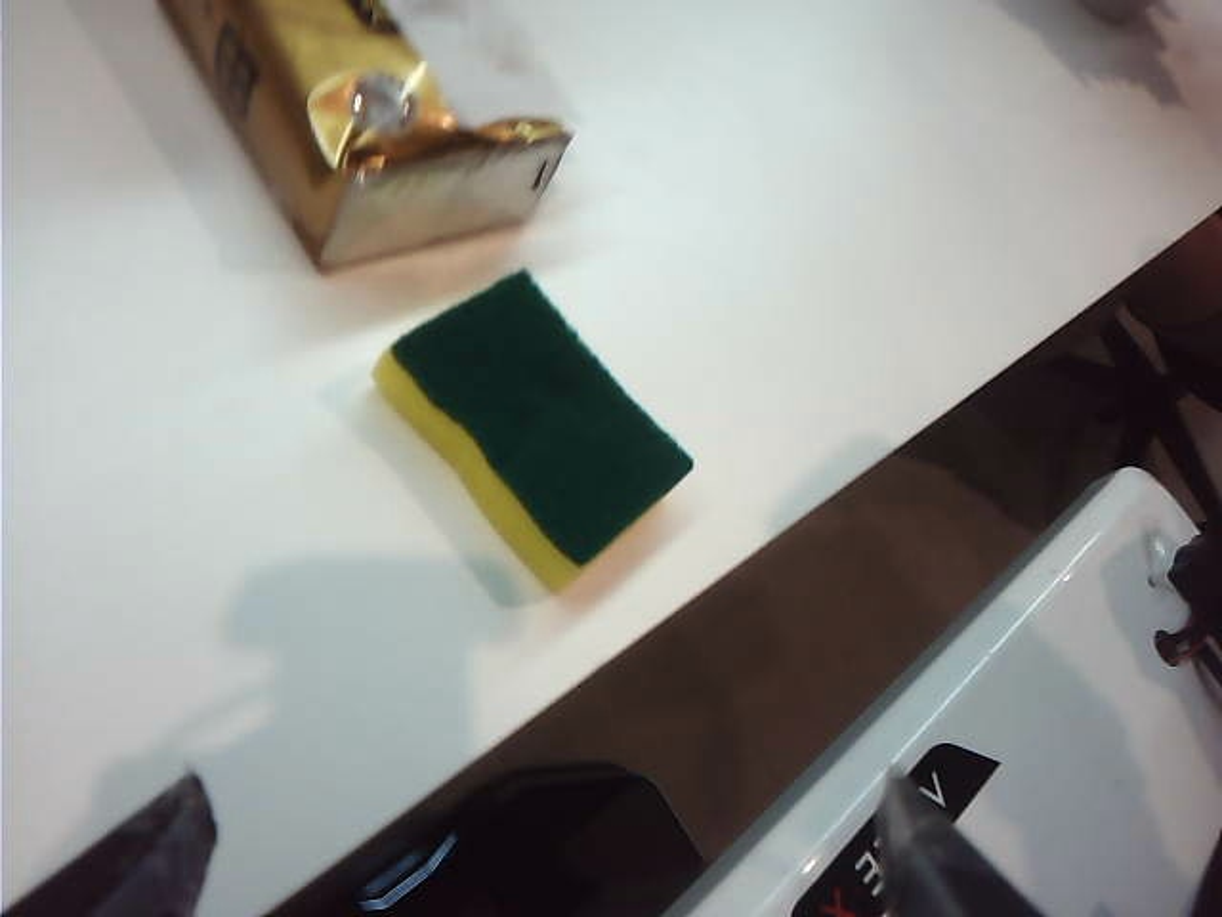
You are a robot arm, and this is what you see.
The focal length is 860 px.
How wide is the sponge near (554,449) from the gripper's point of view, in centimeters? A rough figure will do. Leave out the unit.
7
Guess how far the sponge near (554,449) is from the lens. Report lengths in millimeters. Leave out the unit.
308
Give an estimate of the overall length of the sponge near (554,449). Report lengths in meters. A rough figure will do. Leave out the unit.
0.10
